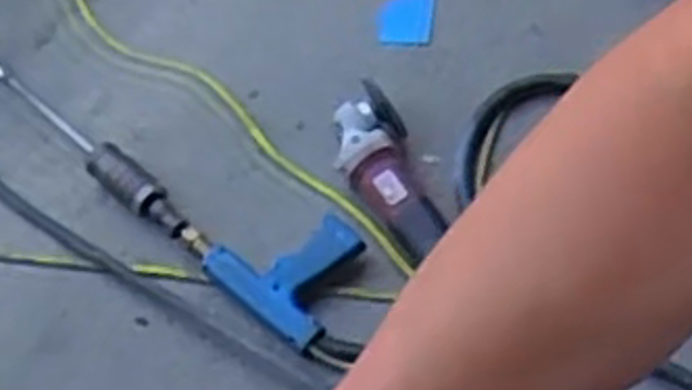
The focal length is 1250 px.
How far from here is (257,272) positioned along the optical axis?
1.436 meters

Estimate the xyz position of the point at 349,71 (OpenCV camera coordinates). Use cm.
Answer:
(0.4, -15.5, 157.7)

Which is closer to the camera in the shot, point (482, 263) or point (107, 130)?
point (482, 263)

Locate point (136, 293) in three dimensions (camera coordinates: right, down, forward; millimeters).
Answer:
(-237, 111, 1454)

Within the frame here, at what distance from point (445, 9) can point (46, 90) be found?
1.676ft

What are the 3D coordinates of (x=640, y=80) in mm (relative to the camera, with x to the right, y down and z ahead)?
(100, -39, 416)

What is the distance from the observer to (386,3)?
1.603 meters

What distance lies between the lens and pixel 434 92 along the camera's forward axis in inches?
60.82

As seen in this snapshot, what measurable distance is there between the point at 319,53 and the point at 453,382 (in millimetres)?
1191

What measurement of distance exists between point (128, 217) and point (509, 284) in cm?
111.0

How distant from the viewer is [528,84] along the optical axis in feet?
4.967

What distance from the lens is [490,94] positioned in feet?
5.003

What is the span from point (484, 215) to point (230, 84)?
3.862ft

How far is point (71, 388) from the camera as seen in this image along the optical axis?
1.418 meters

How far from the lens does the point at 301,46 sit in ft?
5.257

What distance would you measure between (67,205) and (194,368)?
10.35 inches

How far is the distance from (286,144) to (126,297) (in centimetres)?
26.5

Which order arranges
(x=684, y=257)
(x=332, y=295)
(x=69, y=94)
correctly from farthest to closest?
(x=69, y=94)
(x=332, y=295)
(x=684, y=257)

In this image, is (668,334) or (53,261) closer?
(668,334)

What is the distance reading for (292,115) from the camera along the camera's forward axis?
1.561m

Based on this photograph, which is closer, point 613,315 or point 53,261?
point 613,315

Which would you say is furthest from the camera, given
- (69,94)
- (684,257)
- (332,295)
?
(69,94)

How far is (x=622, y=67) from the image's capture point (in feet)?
1.387
